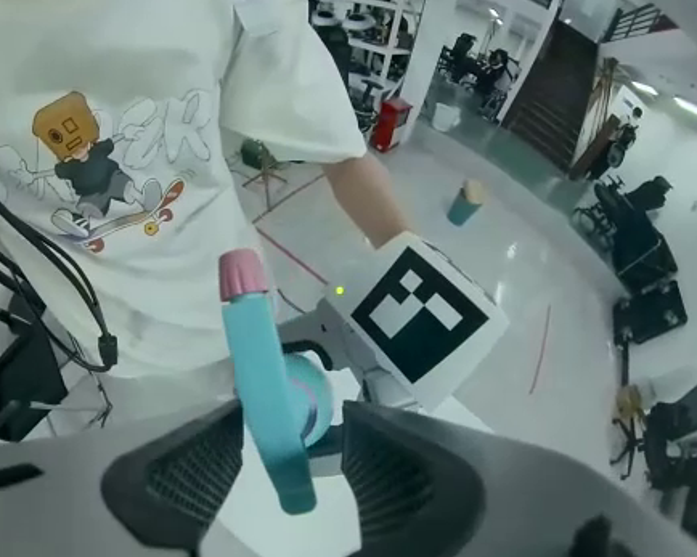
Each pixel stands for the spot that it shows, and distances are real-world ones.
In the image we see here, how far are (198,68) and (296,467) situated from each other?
10.70 inches

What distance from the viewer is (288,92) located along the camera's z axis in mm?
213

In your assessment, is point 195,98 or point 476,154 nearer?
point 195,98

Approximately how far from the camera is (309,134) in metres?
0.25

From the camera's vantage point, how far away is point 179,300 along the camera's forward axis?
245 millimetres

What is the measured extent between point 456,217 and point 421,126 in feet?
5.61

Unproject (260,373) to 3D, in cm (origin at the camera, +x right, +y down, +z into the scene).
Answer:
(-3.0, 3.4, 7.7)

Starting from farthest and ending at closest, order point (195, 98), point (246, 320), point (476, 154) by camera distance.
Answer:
point (476, 154) > point (195, 98) > point (246, 320)

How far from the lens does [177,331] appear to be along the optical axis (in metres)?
0.28

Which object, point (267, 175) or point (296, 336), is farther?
point (267, 175)

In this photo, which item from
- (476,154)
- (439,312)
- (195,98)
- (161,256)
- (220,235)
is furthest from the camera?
(476,154)

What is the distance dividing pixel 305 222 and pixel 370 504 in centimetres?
187.8

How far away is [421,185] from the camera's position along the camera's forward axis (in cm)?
243.3

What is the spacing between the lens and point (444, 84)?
3858 mm

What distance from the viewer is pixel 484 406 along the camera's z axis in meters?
1.44

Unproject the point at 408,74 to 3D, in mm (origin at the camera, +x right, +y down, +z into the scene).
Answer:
(764, -2222, 2274)

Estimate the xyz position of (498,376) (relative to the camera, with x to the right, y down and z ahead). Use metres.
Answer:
(1.079, 0.664, 1.571)

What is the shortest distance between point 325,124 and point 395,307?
0.22 meters

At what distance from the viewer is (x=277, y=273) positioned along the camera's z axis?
157.9cm

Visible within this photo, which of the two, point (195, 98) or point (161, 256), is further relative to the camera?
point (161, 256)

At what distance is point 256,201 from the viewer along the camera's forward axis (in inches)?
73.10

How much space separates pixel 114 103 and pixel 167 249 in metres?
0.15

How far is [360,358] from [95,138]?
0.847ft
